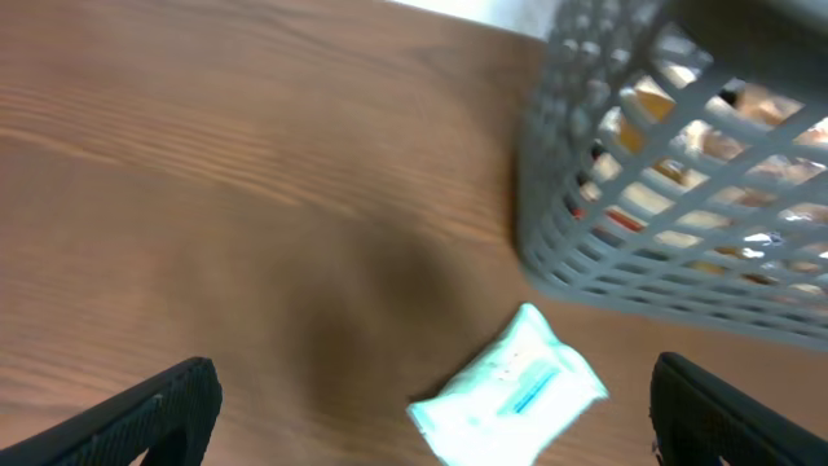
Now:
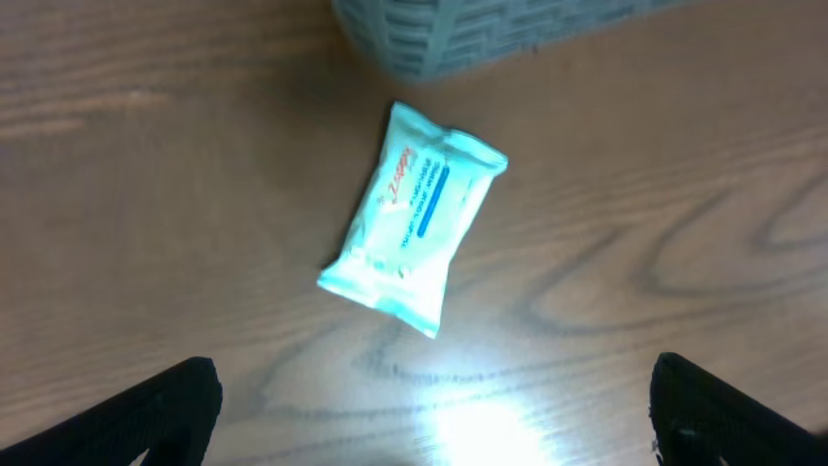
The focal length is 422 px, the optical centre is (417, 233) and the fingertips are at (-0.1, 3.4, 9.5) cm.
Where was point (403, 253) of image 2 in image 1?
[498, 420]
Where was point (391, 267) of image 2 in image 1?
[483, 427]
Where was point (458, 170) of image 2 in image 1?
[567, 376]
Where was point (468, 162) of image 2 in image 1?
[576, 374]
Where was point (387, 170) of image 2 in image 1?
[507, 344]
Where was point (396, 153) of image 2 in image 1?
[519, 336]
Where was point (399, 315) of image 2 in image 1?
out of view
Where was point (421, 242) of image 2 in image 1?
[517, 418]
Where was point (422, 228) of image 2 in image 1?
[522, 406]
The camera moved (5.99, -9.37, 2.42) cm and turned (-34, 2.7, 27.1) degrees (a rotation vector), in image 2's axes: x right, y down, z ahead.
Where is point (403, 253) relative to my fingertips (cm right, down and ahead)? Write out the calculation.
Match in image 1: (498, 420)
Lens distortion: small
With the camera's turn undone = (498, 420) rotated by (34, -2.7, -27.1) degrees = (488, 117)
Shift in y = 117 − 253 = -136 px
Pixels from centre = 117 − 233 = -116 px
Depth = (focal length × move down − pixels from centre × move ahead) ÷ shift = (422 × (-9.37) − (-116) × 2.42) ÷ (-136) = (-3954.14 − (-280.72)) ÷ (-136) = -3673.42 ÷ (-136) = 27.0 cm
Right of the camera = (x − centre x) × depth ÷ focal length = (403 − 417) × 27.0 ÷ 422 = -0.9 cm
Down from the camera = (y − centre y) × depth ÷ focal length = (253 − 233) × 27.0 ÷ 422 = 1.3 cm
From the fingertips = (right, down, depth) − fingertips = (-0.9, 1.3, 27.0) − (-0.1, 3.4, 9.5) = (-0.8, -2.1, 17.5) cm
Would the fingertips close on that exact spot? no
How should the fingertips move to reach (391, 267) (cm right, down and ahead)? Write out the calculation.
Match in image 1: (483, 427)
Lens distortion: small
With the camera's turn undone = (483, 427) rotated by (34, -2.7, -27.1) degrees = (478, 129)
Shift in y = 129 − 267 = -138 px
Pixels from centre = 129 − 233 = -104 px
Depth = (focal length × move down − pixels from centre × move ahead) ÷ shift = (422 × (-9.37) − (-104) × 2.42) ÷ (-138) = (-3954.14 − (-251.68)) ÷ (-138) = -3702.46 ÷ (-138) = 26.8 cm
Right of the camera = (x − centre x) × depth ÷ focal length = (391 − 417) × 26.8 ÷ 422 = -1.7 cm
Down from the camera = (y − centre y) × depth ÷ focal length = (267 − 233) × 26.8 ÷ 422 = 2.2 cm
From the fingertips = (right, down, depth) − fingertips = (-1.7, 2.2, 26.8) − (-0.1, 3.4, 9.5) = (-1.6, -1.2, 17.3) cm
Would the fingertips close on that exact spot? no
